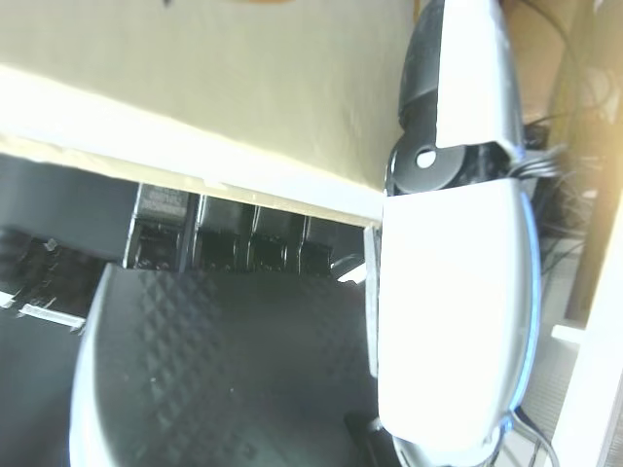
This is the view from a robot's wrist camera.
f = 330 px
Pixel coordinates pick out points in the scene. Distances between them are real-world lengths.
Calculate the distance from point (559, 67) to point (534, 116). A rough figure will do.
around 11 centimeters
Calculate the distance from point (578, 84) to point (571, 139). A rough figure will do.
around 11 centimeters
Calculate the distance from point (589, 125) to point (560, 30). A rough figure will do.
around 20 centimeters
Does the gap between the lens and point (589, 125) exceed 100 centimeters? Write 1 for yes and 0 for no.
0
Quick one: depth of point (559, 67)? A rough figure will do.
around 59 centimeters
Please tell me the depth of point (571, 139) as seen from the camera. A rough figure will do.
around 59 centimeters
